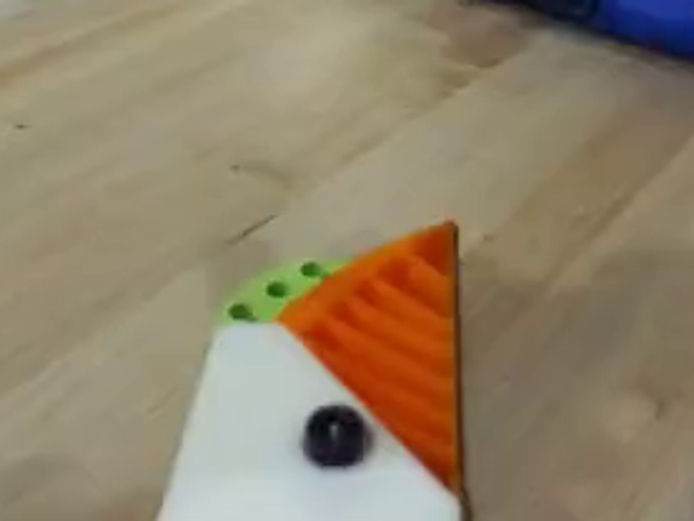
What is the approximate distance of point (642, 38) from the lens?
0.60m

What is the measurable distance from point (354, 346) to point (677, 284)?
0.29 metres

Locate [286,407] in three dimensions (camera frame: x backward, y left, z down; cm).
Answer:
(-16.8, 1.0, 2.6)

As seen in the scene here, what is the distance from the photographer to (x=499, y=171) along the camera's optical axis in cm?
49.8

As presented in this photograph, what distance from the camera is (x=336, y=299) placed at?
7.44 inches

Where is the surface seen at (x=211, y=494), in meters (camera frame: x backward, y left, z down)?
(-0.152, 0.021, 0.038)

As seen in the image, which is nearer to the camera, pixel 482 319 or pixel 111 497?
pixel 111 497

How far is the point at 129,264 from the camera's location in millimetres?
440

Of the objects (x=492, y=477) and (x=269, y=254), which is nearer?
(x=492, y=477)

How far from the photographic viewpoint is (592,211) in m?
0.47

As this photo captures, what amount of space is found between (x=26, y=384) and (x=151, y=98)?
223 mm

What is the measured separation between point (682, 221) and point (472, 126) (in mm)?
137

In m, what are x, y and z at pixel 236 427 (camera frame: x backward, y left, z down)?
(-0.165, 0.019, 0.029)

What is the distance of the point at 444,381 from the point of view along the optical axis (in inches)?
6.88

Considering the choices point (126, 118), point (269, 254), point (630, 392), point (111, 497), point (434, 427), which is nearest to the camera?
point (434, 427)

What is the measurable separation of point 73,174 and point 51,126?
5.0cm

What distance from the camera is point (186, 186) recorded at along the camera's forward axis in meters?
0.49

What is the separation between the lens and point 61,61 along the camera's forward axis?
58.6 centimetres

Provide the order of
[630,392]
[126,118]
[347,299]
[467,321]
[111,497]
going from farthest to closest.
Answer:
[126,118]
[467,321]
[630,392]
[111,497]
[347,299]

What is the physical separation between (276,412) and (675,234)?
0.34 m

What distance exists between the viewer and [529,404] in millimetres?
371

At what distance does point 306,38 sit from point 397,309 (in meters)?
0.46

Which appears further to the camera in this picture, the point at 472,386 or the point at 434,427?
the point at 472,386
